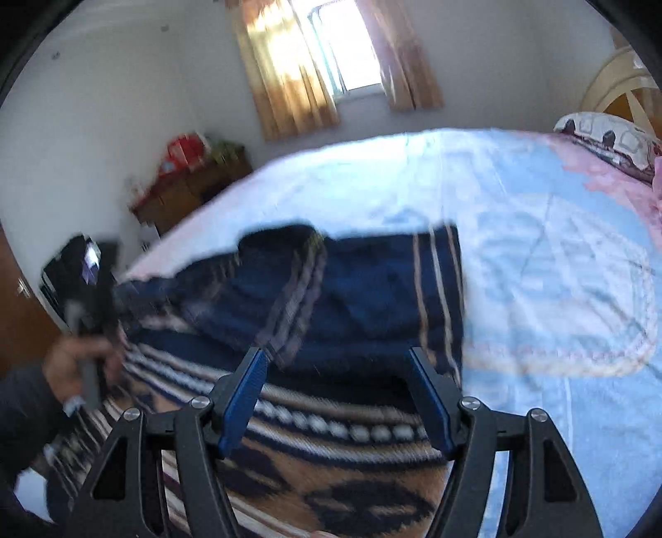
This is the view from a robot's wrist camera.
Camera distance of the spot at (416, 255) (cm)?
23.1 cm.
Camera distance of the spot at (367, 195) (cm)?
45.4 cm.
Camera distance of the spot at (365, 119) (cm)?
169.8 cm.
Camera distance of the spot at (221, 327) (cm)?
25.1 cm.
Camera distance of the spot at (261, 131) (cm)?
202.5 cm.
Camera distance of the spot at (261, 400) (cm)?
16.6 cm.
